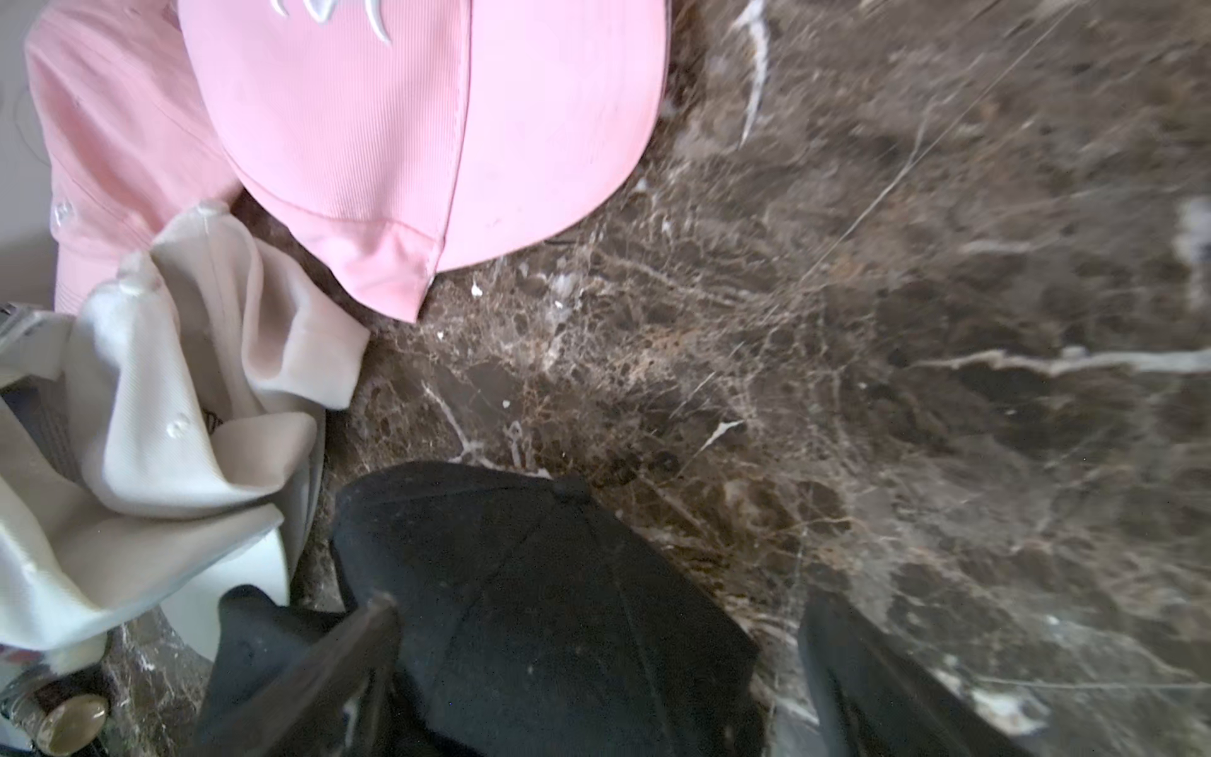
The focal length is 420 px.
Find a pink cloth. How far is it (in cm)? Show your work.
Location: (431, 148)
Edges: (231, 160), (637, 160)
Size in pixels = 637 - 231 = 406 px
Real size ≈ 17.2 cm
Distance from the camera = focal length · real size / size in pixels = 420 · 17.2 / 406 = 17.8 cm
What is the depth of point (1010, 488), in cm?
12.7
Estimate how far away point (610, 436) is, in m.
0.18
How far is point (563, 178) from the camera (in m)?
0.18
